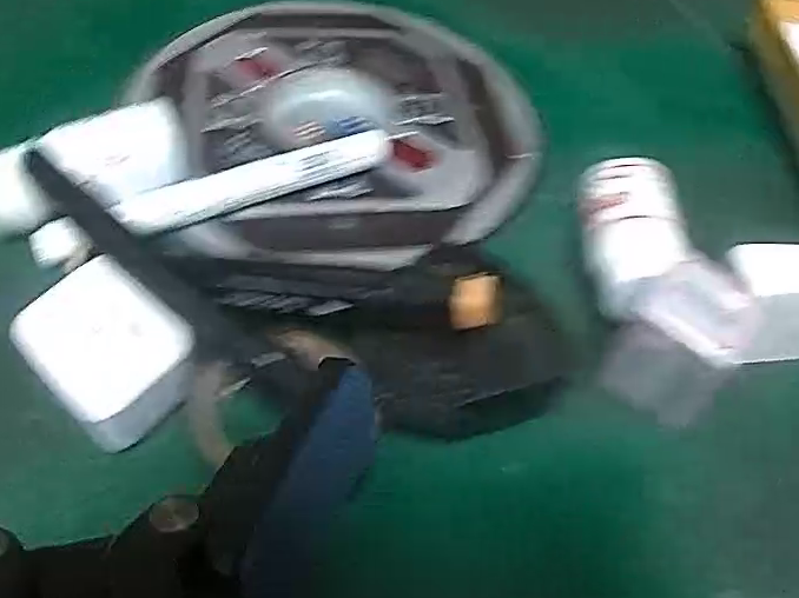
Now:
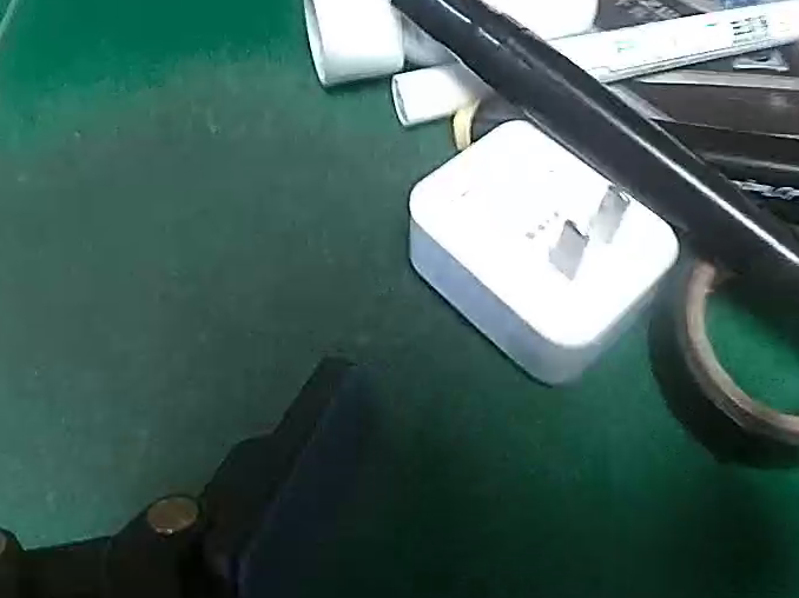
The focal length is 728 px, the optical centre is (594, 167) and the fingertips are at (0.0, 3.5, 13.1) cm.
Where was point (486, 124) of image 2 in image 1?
[82, 264]
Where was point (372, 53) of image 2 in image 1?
[21, 213]
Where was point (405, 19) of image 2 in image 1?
[40, 186]
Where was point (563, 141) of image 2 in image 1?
[123, 275]
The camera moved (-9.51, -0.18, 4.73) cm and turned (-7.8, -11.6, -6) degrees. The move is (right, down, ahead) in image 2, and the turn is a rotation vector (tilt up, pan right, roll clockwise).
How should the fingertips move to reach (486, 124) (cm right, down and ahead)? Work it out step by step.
Match in image 1: (82, 264)
Lens distortion: too large to triangulate
Depth ≈ 17.5 cm
Right of the camera = (x - centre x) · depth / focal length = (486 - 594) · 17.5 / 728 = -2.6 cm
Down from the camera = (y - centre y) · depth / focal length = (124 - 167) · 17.5 / 728 = -1.0 cm
From the fingertips = (right, down, depth) - fingertips = (-2.6, -1.0, 17.5) - (0.0, 3.5, 13.1) = (-2.6, -4.5, 4.4) cm
Would the fingertips close on that exact spot? no
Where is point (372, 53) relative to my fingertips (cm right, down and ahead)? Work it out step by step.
Match in image 1: (21, 213)
Lens distortion: too large to triangulate
Depth ≈ 17.3 cm
Right of the camera ≈ -5.5 cm
Down from the camera ≈ -2.8 cm
From the fingertips = (right, down, depth) - fingertips = (-5.5, -2.8, 17.3) - (0.0, 3.5, 13.1) = (-5.5, -6.3, 4.2) cm
Would the fingertips close on that exact spot? no
